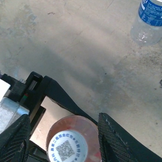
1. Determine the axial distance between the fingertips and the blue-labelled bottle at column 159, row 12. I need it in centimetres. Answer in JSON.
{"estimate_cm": 17.9}
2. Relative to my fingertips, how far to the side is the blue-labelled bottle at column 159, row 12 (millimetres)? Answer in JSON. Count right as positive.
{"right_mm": 151}
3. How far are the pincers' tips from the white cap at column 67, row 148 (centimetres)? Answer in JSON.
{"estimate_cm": 3.2}
